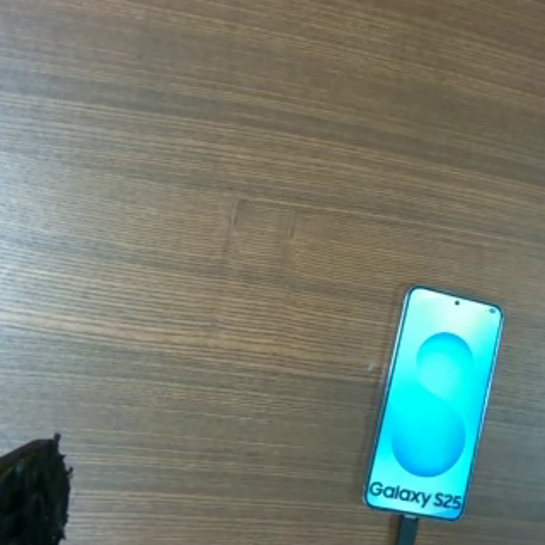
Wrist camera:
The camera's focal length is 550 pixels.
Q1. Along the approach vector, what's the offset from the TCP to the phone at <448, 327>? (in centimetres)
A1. 24.6

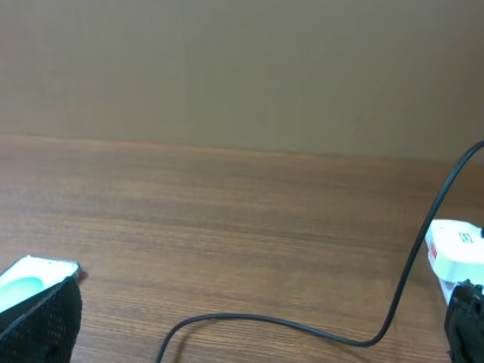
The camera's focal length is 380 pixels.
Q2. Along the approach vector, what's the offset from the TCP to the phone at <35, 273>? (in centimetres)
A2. 21.0

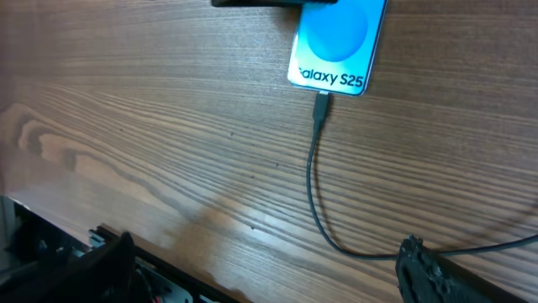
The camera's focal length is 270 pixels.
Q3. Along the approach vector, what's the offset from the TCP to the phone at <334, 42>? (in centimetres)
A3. 17.9

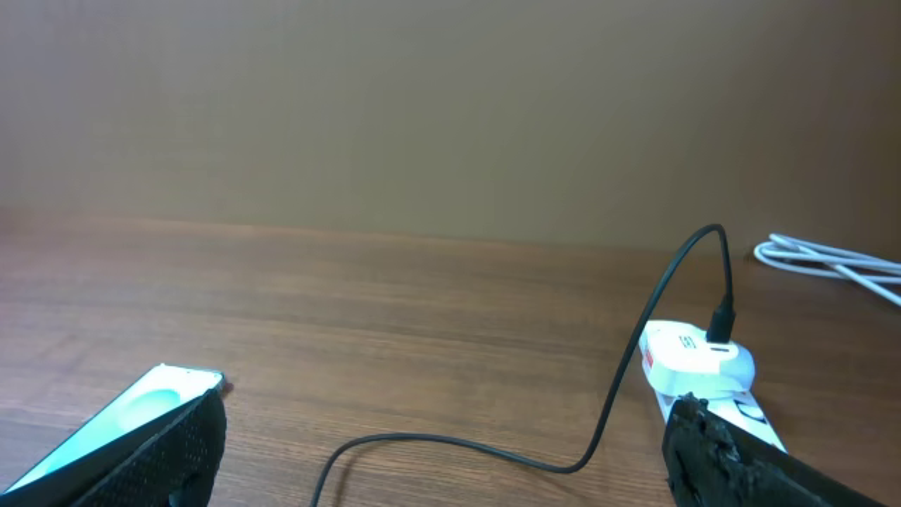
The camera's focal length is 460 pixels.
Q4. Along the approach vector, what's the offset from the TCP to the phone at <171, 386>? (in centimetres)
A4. 21.0

